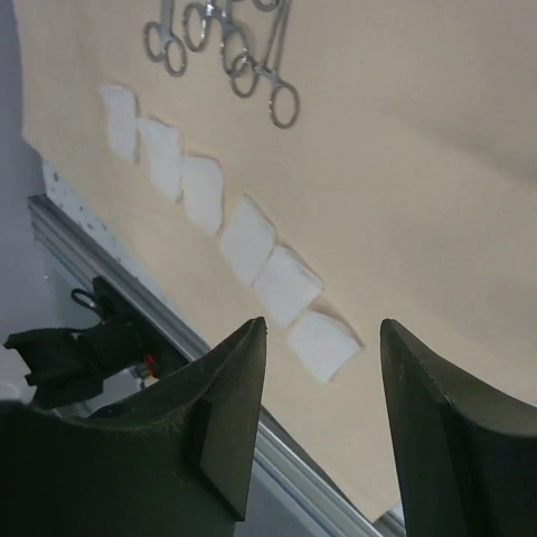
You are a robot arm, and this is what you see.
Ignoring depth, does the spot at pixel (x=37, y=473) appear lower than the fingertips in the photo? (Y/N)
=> Y
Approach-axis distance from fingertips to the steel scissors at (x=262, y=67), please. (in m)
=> 0.201 metres
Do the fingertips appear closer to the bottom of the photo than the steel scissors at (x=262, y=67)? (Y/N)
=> Y
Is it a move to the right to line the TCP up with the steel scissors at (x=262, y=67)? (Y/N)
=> N
